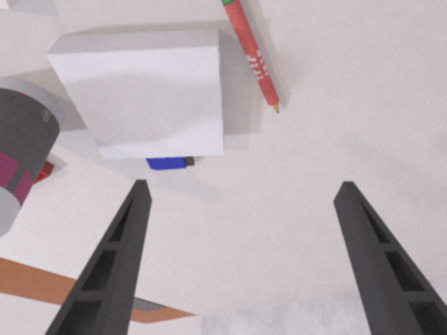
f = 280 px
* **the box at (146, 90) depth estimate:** 8.0 in
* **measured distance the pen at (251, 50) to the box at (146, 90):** 3.2 in
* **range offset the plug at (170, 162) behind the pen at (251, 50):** 3.6 in
